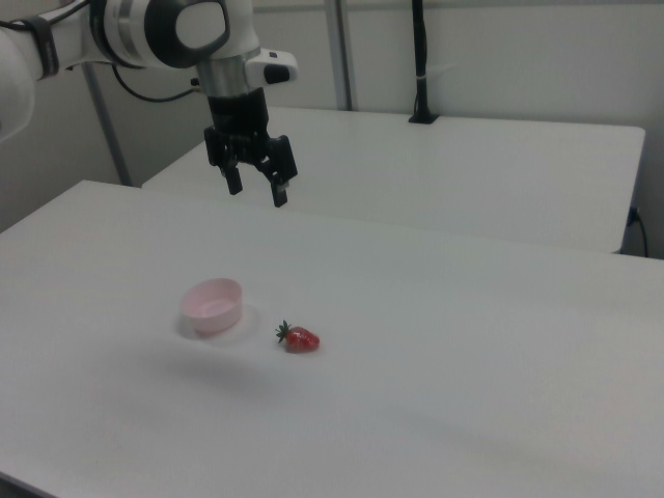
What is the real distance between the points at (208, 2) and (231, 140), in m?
0.215
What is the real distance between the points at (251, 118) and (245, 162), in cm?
7.7
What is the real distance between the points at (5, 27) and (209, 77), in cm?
23.2
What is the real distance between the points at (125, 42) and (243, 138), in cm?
20.8
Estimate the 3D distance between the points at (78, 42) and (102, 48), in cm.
2.6
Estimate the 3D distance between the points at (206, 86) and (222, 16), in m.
0.104
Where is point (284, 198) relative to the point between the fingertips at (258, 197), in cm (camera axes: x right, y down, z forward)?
4.1, 0.5, -3.8
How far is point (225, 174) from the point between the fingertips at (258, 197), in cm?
6.0
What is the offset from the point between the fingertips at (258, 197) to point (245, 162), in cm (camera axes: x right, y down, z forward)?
-1.4, -4.6, -4.1
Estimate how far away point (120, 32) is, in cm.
70.3
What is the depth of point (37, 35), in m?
0.682
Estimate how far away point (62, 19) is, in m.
0.710
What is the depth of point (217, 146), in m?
0.919
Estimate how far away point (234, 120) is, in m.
0.825
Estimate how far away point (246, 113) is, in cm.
82.3
